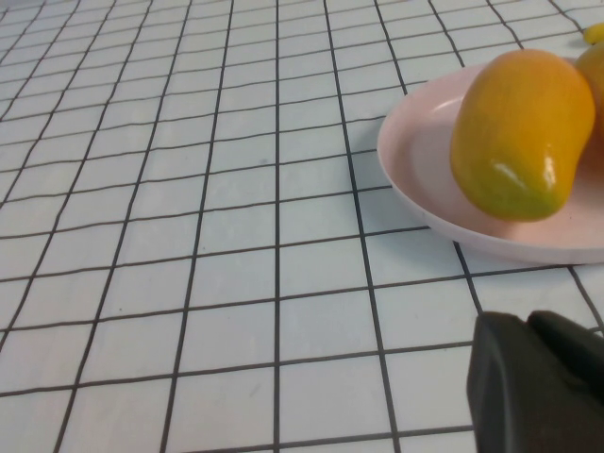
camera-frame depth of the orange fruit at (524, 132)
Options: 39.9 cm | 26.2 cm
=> 26.2 cm
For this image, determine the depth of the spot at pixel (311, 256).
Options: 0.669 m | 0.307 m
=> 0.307 m
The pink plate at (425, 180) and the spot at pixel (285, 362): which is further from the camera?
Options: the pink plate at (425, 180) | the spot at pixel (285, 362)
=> the pink plate at (425, 180)
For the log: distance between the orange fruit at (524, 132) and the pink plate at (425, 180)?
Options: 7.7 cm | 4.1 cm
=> 7.7 cm
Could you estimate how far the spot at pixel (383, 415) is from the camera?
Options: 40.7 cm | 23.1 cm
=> 23.1 cm
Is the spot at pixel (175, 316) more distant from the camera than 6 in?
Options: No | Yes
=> Yes
